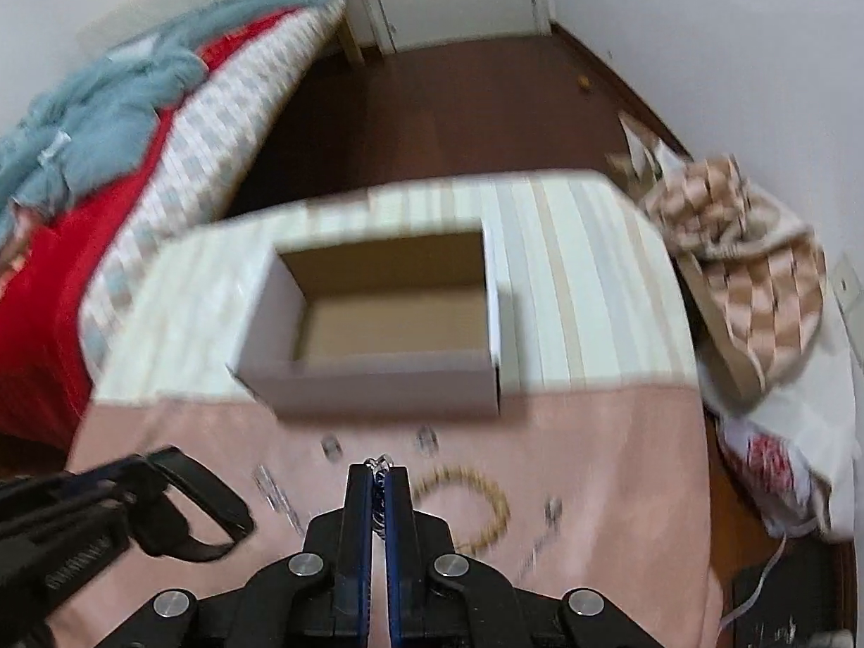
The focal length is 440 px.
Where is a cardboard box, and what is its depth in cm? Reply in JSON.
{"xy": [370, 329], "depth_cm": 36.0}
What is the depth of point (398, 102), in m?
1.495
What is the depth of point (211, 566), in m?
0.287
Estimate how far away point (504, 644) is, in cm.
5.7
